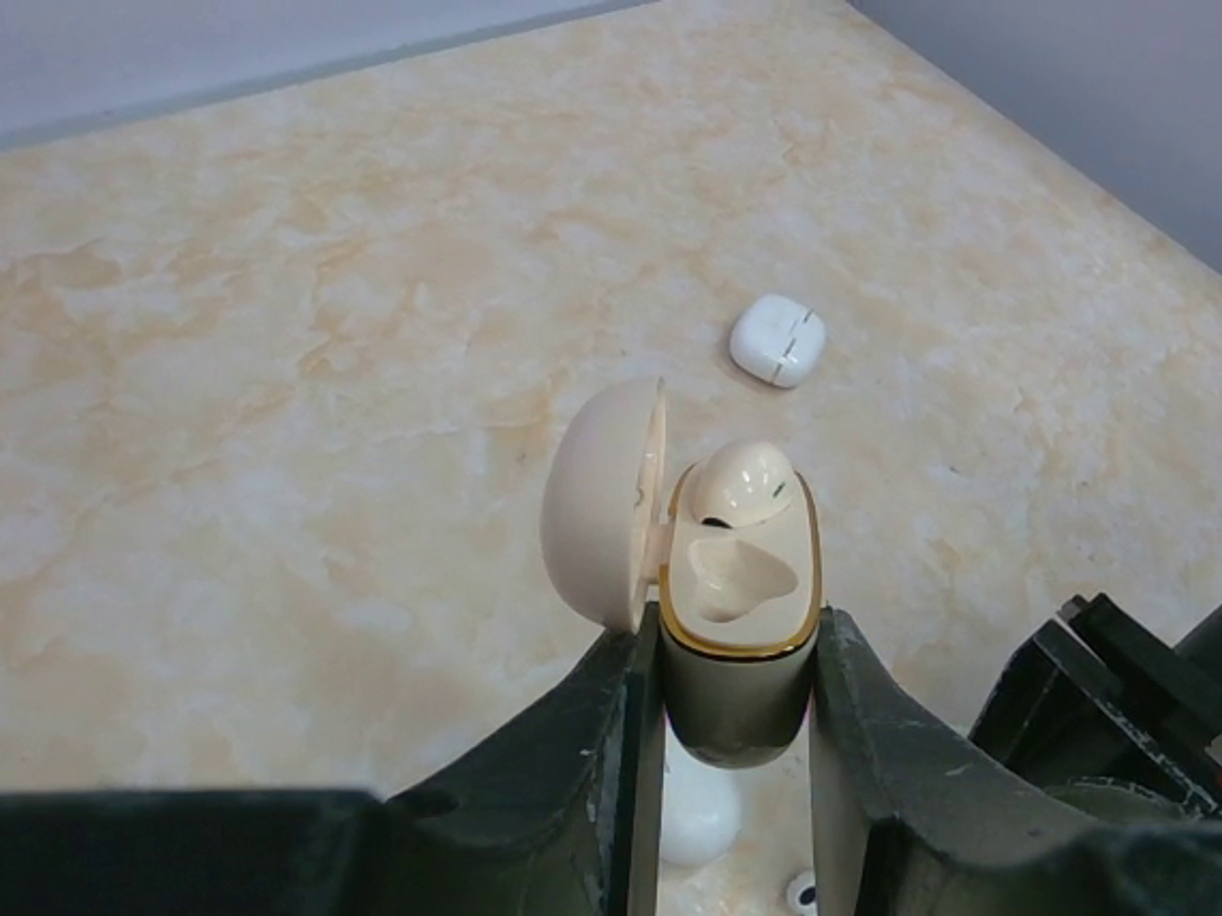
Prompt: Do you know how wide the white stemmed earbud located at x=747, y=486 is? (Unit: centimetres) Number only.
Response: 1.5

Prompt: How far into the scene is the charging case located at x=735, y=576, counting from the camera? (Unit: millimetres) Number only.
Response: 124

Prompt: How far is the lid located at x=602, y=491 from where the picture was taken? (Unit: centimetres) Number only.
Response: 11.8

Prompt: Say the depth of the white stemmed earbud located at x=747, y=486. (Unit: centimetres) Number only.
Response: 12.7

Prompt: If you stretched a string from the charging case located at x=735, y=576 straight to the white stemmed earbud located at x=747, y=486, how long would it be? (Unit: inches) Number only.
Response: 0.5

